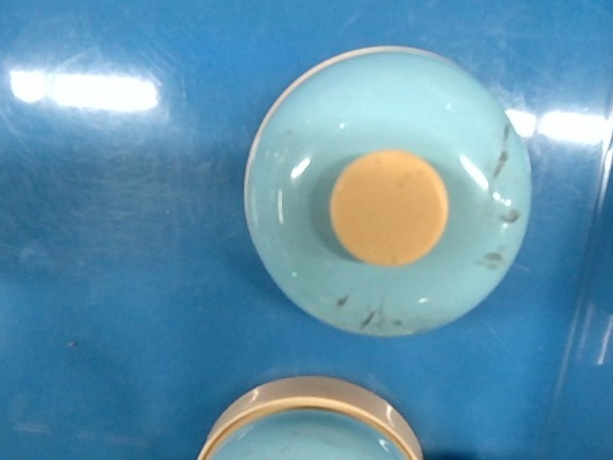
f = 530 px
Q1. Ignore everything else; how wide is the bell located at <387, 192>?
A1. Roughly 5.5 cm.

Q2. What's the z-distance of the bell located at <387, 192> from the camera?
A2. Roughly 8.8 cm.

